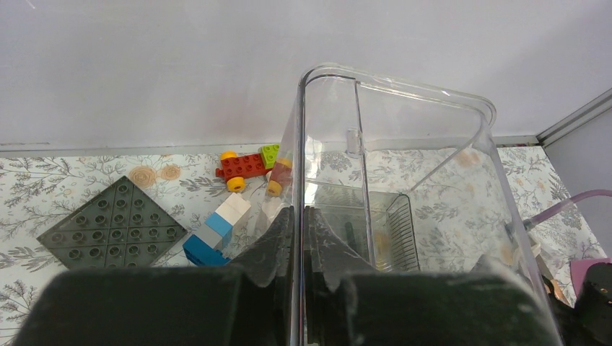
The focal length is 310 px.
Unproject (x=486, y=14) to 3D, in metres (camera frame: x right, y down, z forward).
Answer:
(0.226, -0.206, 0.390)

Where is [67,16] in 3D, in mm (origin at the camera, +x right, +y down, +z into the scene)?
(-228, -152, 292)

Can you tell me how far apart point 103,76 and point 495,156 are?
41.8cm

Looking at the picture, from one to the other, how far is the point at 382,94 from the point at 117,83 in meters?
0.33

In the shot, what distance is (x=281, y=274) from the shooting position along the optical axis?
7.2 centimetres

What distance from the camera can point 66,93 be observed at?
1.222 ft

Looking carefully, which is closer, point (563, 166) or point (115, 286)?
point (115, 286)

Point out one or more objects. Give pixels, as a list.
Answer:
- clear bin (358, 130)

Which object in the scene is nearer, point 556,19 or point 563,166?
point 556,19

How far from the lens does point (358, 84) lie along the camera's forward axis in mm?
209

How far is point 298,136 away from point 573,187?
2.832 ft

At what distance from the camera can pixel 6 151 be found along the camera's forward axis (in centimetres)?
43.6

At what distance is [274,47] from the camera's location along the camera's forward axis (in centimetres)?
37.1

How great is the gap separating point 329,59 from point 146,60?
0.22m

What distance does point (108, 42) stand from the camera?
323 millimetres

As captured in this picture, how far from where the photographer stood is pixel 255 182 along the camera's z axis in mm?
502

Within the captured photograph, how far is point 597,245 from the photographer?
2.077 ft
